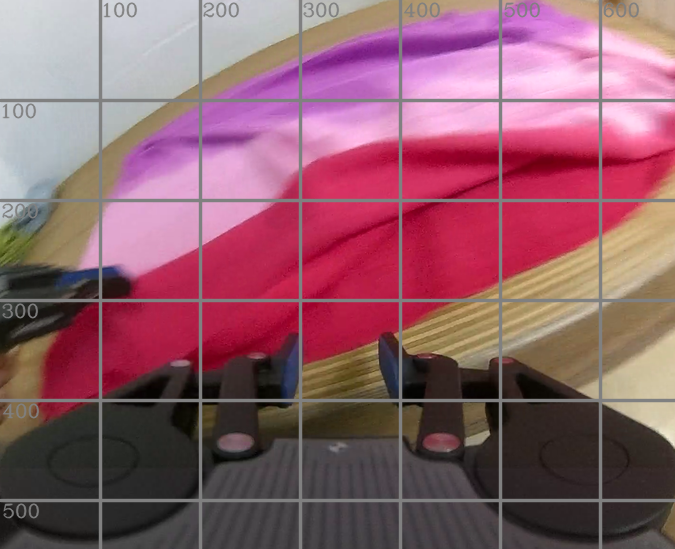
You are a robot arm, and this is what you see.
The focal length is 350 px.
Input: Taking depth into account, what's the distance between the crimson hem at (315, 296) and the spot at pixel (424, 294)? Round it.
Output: 5 cm.
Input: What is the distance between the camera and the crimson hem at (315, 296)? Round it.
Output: 17 cm.
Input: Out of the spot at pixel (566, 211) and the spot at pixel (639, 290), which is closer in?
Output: The spot at pixel (639, 290).
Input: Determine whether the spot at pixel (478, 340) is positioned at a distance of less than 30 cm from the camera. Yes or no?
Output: Yes.
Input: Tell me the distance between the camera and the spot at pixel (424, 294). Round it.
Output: 15 cm.
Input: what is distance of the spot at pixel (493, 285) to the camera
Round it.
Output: 14 cm.
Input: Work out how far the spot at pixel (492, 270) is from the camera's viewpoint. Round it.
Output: 15 cm.
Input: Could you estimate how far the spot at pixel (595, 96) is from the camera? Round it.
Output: 20 cm.
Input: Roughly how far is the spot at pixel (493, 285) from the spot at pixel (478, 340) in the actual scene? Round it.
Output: 3 cm.
